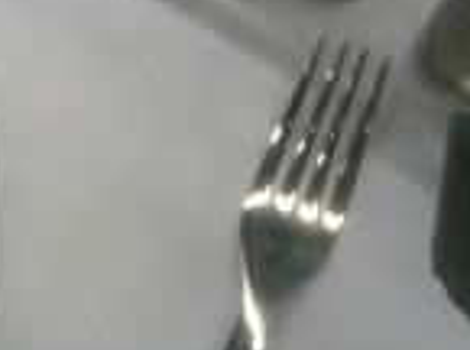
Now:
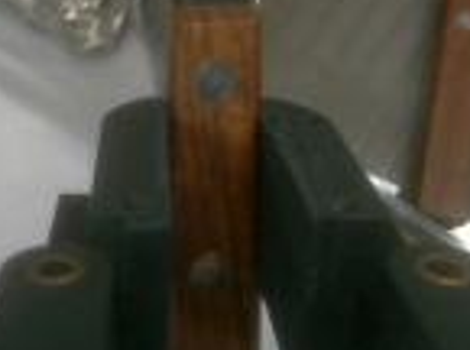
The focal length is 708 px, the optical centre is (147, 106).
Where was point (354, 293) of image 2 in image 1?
on the gripper
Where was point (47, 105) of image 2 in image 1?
[278, 52]
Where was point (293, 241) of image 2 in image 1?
on the gripper
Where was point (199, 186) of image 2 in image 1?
out of view
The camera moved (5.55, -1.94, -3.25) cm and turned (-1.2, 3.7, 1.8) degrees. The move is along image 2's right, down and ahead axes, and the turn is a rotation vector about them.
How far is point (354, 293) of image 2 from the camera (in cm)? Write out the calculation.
Same point in image 1: it moves with the camera, so can't triangulate
Depth by eye ≈ 6.9 cm
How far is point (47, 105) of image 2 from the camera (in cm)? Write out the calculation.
Same point in image 1: (278, 52)
Lens distortion: small
Corrected for the turn = (278, 52) rotated by (1.2, -3.7, -1.8) degrees = (229, 34)
Disparity in x = 229 − 47 = 182 px
Pixels from centre = 229 − 147 = 82 px
Depth = (focal length × move right − pixels from centre × move ahead) / disparity = (708 × 5.55 − 82 × (-3.25)) / 182 = (3929.4 − (-266.5)) / 182 = 4195.9 / 182 = 23.1 cm
